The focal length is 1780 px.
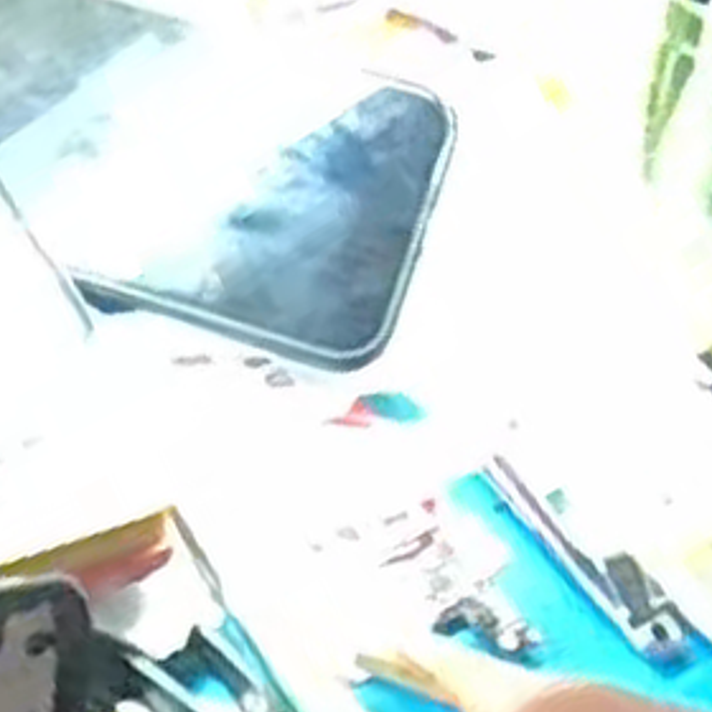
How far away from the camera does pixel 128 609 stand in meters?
0.353

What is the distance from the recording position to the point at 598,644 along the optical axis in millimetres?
381

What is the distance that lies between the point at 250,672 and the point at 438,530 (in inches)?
2.51

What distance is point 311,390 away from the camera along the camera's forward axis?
0.427m

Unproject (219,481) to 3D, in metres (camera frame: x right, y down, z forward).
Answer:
(-0.029, 0.027, 0.386)

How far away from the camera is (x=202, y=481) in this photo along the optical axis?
15.09 inches

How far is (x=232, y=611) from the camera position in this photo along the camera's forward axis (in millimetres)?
361

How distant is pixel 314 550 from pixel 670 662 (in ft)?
0.252

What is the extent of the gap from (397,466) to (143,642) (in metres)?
0.082

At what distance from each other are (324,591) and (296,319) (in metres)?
0.067

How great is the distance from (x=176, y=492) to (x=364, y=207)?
3.32 inches

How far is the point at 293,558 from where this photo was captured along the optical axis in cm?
37.8

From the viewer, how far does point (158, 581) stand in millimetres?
360

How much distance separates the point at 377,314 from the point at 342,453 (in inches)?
1.30

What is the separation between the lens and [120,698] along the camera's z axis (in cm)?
35.1

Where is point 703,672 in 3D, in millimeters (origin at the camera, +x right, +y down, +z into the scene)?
(71, 66, 383)

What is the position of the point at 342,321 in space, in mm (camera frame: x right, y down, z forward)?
(-3, -8, 409)

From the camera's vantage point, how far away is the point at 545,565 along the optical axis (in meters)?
0.394
